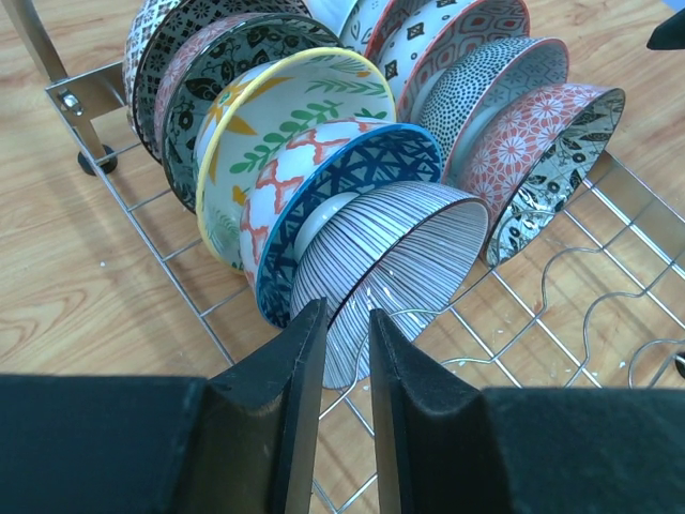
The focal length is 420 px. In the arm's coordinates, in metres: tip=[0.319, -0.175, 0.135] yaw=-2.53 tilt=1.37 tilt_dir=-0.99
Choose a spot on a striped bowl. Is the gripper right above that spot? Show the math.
Striped bowl: pixel (355, 257)
Going straight down, the gripper lands at: (346, 312)
Offset right in the picture ≈ 0.002 m
Offset up in the picture ≈ 0.018 m
Picture right, in the arm's axes = (cos(yaw), sin(yaw)) = (cos(-2.53), sin(-2.53)) = (-0.819, -0.574)
Picture up, in the arm's axes = (-sin(yaw), cos(yaw)) = (0.574, -0.819)
Move = offset right × picture right + offset up × picture up = 0.002 × (-0.819, -0.574) + 0.018 × (0.574, -0.819) = (0.009, -0.016) m
New position = tip + move = (0.319, -0.175) + (0.009, -0.016) = (0.328, -0.191) m
Distance to move = √(0.009² + (-0.016)²) = 0.018 m
Lined up (within 0.02 m)? 0.018 < 0.02, so yes
